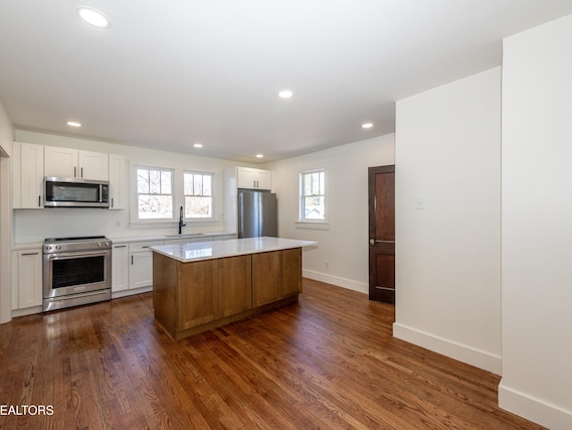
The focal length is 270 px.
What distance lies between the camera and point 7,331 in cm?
296

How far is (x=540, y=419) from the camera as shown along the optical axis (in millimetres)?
1707

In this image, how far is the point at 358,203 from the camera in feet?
14.8

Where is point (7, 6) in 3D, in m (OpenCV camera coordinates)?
(-1.57, -1.17, 1.50)

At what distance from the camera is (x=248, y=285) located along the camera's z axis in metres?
3.31

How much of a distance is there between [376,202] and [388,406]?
269 cm

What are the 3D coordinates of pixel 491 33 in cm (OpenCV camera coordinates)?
(136, -120, 178)

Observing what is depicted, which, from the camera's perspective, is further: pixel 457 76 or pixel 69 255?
pixel 69 255

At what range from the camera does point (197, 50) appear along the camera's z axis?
192 centimetres

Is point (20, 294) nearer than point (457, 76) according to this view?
No

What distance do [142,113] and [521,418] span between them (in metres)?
4.30

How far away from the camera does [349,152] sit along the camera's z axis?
463 cm

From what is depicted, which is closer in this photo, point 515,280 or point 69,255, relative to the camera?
point 515,280

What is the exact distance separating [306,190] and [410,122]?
2.89 meters

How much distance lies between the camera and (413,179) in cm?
270

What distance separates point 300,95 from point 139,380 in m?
2.88

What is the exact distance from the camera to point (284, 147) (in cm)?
484

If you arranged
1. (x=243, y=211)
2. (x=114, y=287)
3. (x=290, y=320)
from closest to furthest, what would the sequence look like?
(x=290, y=320), (x=114, y=287), (x=243, y=211)

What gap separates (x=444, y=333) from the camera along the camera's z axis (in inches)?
100.0

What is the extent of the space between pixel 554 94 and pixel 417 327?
2.19 meters

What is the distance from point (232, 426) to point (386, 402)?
1.06 metres

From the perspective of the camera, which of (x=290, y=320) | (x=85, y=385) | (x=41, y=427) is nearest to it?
(x=41, y=427)

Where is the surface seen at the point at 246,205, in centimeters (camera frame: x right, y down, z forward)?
(-80, -19, 543)
